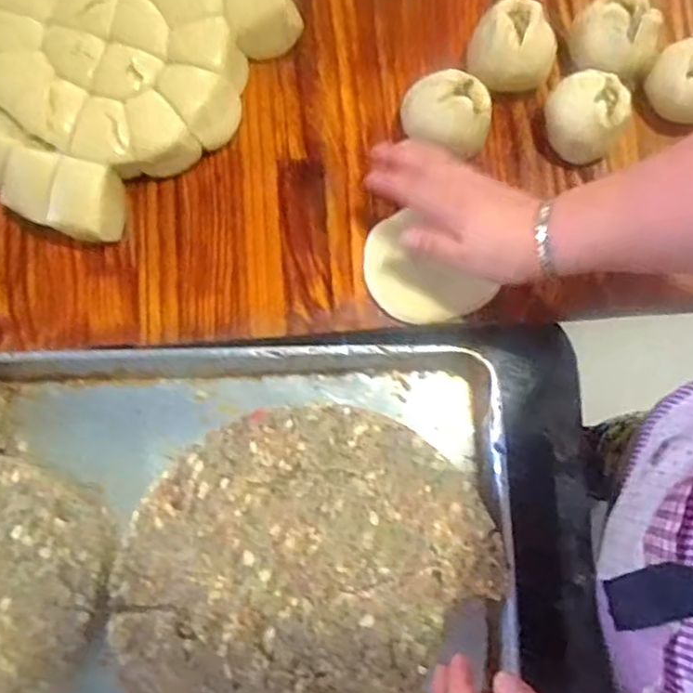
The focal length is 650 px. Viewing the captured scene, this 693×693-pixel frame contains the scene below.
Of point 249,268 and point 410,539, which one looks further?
point 249,268

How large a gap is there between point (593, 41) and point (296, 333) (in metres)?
0.36

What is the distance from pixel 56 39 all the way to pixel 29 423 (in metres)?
0.33

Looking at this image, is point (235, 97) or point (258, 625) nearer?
point (258, 625)

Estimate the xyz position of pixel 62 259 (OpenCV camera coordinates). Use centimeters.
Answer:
(-24.3, -7.4, 58.2)

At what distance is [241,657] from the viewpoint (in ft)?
1.65

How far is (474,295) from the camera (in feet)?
1.82

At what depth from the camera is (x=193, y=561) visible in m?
0.52

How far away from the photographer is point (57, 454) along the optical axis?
1.938 feet

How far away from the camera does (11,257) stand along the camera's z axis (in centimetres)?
58.4

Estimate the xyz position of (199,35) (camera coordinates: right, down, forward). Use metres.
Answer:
(-0.127, -0.270, 0.579)

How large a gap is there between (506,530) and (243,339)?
0.888 feet

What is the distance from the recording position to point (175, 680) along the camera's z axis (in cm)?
50.5

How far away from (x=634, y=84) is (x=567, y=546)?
1.377 feet

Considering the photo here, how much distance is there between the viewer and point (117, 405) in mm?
598

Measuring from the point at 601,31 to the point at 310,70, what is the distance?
0.864 feet

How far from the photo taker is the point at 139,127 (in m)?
0.56

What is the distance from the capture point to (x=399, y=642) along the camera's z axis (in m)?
0.50

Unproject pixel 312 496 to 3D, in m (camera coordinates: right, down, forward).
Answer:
(-0.026, 0.121, 0.524)

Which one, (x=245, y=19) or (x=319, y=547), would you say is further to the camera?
(x=245, y=19)

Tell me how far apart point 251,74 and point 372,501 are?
0.40 meters
